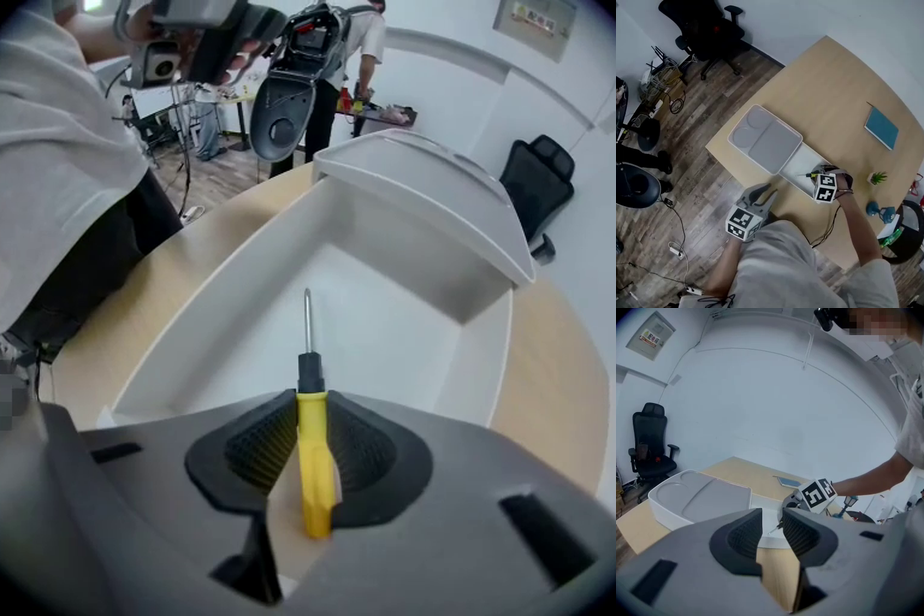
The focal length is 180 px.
lens-to-screwdriver at (x=313, y=447) distance (meters) = 0.098
the point at (x=195, y=301) z distance from camera (meters) = 0.088
nearer the camera, the point at (x=219, y=246) or the point at (x=206, y=313) = point at (x=206, y=313)
the point at (x=320, y=450) observed depth (meters) = 0.097
measured depth of the point at (x=145, y=369) (meters) = 0.075
